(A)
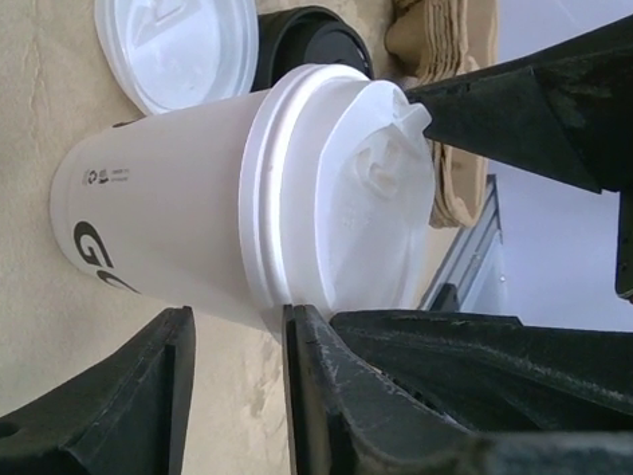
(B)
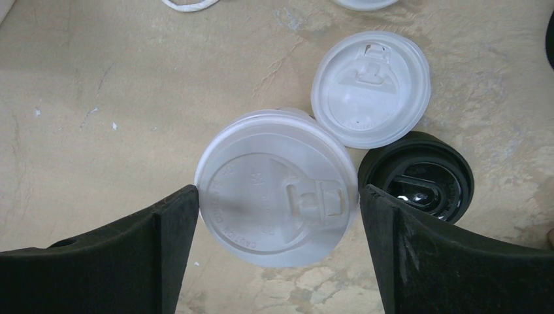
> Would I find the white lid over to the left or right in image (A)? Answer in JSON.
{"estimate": "left"}
